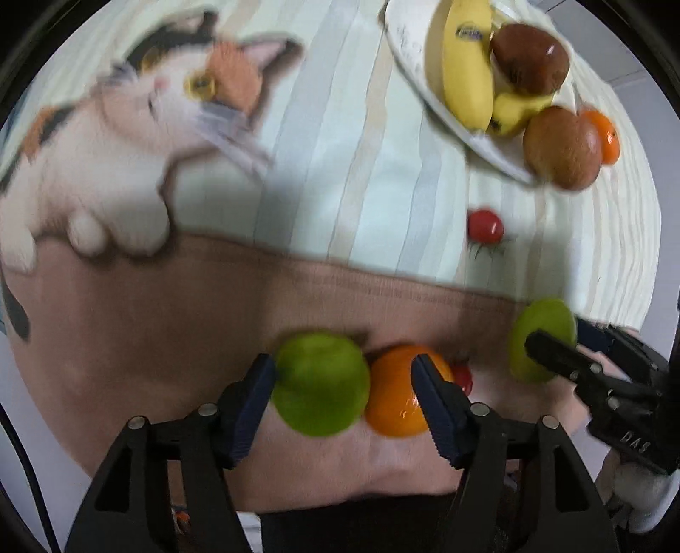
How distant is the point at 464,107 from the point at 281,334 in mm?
178

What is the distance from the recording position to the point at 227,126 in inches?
4.01

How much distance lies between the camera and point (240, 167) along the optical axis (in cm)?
10.9

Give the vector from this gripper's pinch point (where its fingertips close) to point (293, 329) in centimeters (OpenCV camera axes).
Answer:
(-2.3, -1.1, 0.8)

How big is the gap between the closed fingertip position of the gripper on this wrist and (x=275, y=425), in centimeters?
7.8

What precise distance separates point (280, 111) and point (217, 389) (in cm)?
15.7

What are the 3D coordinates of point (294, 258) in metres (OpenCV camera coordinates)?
(-0.021, -0.014, 0.130)

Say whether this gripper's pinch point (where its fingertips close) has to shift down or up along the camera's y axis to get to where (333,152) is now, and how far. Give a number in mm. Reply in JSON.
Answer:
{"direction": "up", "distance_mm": 103}

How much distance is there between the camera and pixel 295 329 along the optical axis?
0.139 meters

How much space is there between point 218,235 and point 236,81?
80mm

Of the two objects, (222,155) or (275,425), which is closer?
(222,155)

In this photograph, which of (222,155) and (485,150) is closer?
(222,155)

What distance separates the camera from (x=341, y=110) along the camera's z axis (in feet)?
0.390

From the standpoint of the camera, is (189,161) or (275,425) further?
(275,425)

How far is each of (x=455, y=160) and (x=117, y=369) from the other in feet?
0.829

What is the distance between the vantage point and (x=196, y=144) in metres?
0.098

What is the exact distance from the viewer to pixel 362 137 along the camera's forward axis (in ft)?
0.413

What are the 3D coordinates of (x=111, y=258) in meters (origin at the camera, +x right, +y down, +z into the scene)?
(-0.117, -0.015, 0.099)

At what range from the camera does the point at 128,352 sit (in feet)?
0.375

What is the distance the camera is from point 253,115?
10.5cm

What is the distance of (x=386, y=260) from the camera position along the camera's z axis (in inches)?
5.68

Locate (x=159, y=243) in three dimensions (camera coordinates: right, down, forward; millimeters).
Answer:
(-87, -21, 106)

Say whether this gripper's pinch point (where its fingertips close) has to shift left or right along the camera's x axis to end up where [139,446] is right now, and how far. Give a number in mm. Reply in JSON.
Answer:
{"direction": "left", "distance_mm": 57}

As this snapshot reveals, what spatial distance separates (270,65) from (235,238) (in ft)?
0.322

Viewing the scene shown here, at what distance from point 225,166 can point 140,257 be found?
0.063 m
